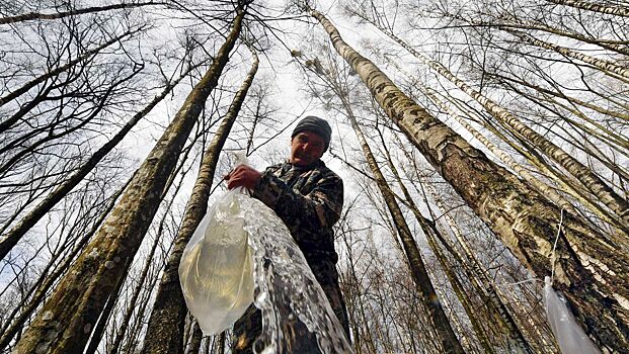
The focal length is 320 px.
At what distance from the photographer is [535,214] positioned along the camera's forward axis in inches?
37.7

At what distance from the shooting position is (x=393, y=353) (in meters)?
8.40

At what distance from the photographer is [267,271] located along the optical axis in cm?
140

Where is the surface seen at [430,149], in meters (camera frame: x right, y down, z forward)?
(0.50, -0.12, 1.38)

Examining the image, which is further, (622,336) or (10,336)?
(10,336)

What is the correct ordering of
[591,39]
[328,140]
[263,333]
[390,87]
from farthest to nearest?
[591,39] → [328,140] → [390,87] → [263,333]

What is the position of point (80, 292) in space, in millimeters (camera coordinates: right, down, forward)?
(-880, 436, 1207)

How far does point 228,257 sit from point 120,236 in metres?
0.49

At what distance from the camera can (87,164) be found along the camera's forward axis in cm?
477

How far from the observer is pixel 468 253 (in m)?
5.06

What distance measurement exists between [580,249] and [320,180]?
1540 mm

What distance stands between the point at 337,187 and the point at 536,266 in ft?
4.58

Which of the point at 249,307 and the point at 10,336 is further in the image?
the point at 10,336

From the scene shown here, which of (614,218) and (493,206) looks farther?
(614,218)

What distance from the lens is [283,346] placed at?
116 cm

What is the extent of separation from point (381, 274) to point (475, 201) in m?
7.56

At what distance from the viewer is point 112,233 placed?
145 cm

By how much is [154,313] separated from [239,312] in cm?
103

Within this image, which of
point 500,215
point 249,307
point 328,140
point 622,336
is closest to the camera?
point 622,336

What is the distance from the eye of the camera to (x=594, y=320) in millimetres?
799

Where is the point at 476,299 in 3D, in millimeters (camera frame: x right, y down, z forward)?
(3578, 2717, 7086)

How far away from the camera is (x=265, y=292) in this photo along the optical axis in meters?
1.33

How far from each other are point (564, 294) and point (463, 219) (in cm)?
898
